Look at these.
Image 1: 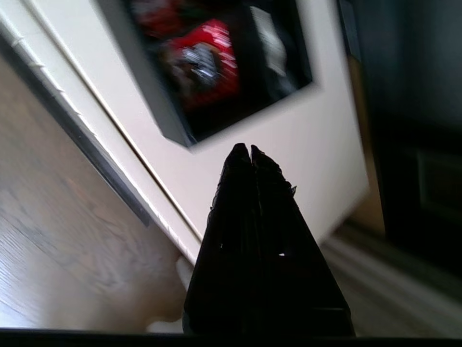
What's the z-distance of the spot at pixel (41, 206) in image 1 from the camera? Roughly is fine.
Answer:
65 cm
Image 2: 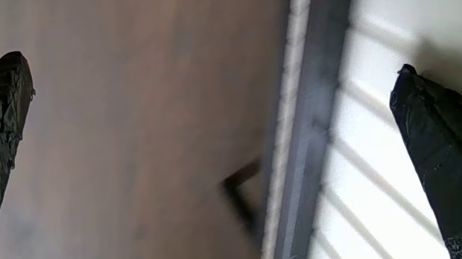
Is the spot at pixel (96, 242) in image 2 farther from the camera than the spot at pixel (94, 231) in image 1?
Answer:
no
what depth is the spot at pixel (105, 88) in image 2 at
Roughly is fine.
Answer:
44 cm
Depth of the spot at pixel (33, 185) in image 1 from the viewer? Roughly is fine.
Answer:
63 cm
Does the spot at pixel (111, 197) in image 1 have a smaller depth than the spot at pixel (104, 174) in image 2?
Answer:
no
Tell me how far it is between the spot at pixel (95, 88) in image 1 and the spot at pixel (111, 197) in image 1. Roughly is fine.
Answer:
45 cm
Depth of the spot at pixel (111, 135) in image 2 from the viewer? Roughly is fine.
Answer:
46 cm
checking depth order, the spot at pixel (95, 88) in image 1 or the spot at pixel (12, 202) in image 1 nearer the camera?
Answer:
the spot at pixel (95, 88) in image 1
